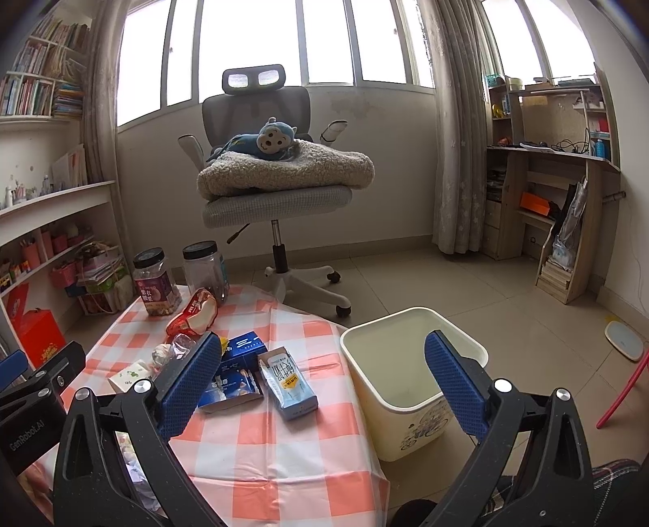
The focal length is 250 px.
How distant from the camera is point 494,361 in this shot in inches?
24.90

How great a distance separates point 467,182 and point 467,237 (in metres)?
0.34

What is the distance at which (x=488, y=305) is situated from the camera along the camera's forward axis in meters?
0.92

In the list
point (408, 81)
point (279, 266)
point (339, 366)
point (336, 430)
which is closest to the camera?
point (336, 430)

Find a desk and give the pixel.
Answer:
[548,203]

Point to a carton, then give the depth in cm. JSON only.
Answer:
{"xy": [288, 383], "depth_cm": 33.2}

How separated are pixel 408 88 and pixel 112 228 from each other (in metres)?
2.06

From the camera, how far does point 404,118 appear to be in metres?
1.31

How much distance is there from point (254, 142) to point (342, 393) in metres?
0.73

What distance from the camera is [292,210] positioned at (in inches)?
27.19

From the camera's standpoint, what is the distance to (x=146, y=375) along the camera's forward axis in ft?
1.03

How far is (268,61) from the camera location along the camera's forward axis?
1.10m

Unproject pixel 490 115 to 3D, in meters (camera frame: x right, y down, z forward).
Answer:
(1.221, -1.100, 1.293)

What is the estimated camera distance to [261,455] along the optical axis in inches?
9.47

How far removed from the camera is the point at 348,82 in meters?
1.22

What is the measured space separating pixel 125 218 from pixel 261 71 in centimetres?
114.3

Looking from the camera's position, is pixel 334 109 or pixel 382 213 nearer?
pixel 334 109

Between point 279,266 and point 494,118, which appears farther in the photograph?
point 494,118

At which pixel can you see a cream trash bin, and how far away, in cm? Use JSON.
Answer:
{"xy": [410, 377], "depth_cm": 56.8}

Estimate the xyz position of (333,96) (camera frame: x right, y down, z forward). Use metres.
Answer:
(0.051, -0.978, 1.217)
